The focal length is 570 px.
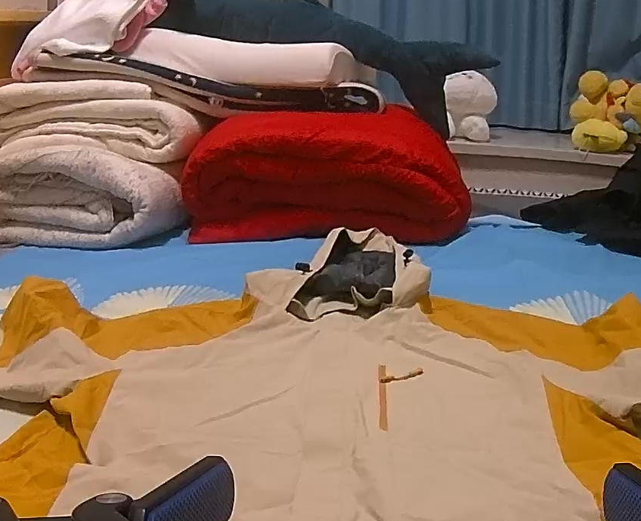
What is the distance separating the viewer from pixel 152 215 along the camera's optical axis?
3.820 ft

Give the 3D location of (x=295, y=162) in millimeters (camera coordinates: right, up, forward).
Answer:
(-51, 190, 1102)

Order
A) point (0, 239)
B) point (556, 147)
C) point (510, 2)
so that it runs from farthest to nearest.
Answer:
point (510, 2) → point (556, 147) → point (0, 239)

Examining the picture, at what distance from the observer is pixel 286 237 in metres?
1.179

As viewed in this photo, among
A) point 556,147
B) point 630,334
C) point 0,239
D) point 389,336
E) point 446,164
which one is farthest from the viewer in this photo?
point 556,147

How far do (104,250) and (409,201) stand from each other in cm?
65.8

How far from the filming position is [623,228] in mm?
1081

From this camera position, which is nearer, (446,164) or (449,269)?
(449,269)

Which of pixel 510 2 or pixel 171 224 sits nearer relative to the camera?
pixel 171 224

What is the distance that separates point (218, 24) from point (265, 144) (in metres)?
0.422

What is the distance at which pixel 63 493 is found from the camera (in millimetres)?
421

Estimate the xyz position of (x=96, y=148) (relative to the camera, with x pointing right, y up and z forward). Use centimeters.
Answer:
(-50.1, 25.4, 118.9)

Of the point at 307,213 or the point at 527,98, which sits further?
the point at 527,98

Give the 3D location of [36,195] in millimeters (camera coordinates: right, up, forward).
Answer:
(-684, 169, 1246)

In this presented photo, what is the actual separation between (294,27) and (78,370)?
3.107 feet

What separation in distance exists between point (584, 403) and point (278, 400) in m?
0.315

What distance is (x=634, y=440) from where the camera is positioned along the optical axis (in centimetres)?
45.7

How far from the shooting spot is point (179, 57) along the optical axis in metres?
1.226

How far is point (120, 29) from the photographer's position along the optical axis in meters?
1.215

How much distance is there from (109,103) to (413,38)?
4.457 feet

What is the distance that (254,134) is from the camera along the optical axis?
110.4 centimetres

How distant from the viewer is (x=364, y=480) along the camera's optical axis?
1.394ft

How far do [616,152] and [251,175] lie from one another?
1.066 meters
